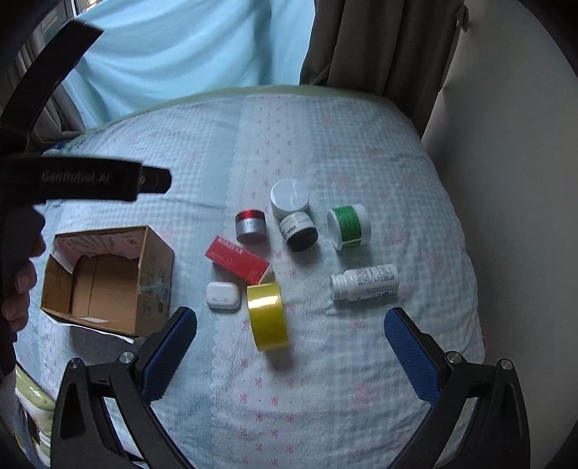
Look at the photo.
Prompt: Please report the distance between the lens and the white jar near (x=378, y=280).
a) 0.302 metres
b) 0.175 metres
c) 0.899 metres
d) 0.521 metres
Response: a) 0.302 metres

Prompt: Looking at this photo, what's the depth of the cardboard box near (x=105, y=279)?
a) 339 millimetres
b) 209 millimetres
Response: a) 339 millimetres

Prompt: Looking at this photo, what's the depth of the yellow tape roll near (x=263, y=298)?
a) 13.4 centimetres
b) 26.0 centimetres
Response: b) 26.0 centimetres

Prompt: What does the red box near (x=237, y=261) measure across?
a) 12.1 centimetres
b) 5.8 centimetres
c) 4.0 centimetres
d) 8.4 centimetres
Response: c) 4.0 centimetres

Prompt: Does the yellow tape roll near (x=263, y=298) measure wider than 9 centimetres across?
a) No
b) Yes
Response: a) No

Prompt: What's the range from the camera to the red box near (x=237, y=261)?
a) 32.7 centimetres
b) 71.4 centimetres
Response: a) 32.7 centimetres

